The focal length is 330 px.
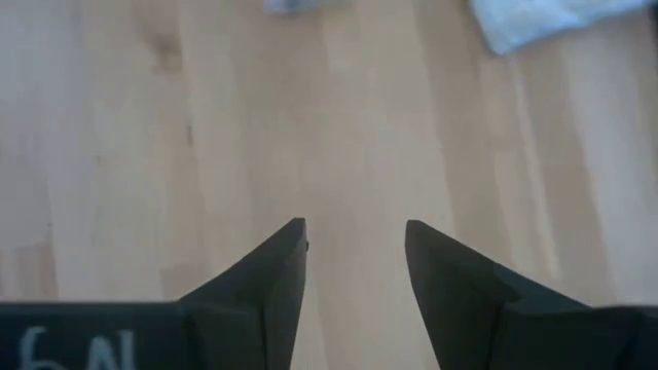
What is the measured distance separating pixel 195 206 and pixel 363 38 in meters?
0.229

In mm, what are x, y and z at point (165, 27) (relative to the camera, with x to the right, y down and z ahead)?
(-163, -154, 327)

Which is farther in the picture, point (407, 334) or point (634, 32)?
point (634, 32)

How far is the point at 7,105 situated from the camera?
0.318 metres

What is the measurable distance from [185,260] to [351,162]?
17.9 centimetres

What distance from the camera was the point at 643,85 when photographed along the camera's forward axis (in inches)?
13.03

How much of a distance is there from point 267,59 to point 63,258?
0.880 feet

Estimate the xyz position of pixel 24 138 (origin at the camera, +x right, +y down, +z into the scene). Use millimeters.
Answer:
(-293, -43, 316)

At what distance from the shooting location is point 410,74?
0.328 meters

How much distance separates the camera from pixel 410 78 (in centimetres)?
32.8

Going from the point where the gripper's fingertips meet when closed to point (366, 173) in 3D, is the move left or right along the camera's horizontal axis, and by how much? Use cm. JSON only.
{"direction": "right", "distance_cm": 2.3}

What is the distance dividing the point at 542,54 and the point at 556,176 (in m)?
0.122

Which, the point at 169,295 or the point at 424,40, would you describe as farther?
the point at 424,40

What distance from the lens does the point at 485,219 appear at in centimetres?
31.8

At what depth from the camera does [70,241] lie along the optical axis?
0.310 metres

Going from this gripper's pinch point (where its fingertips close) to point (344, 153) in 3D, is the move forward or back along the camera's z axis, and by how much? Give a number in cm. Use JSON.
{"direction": "forward", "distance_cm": 21.2}

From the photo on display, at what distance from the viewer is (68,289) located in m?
0.306

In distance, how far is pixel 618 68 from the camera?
0.332 m

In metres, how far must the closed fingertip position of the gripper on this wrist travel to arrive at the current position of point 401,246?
0.217

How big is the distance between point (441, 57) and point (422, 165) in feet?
0.363

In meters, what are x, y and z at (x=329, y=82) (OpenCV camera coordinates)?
(-0.001, -0.098, 0.326)

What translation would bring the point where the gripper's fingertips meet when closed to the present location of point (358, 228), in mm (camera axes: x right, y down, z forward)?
(15, 24, 206)

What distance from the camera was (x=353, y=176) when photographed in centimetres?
31.9

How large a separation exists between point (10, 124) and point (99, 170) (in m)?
0.096
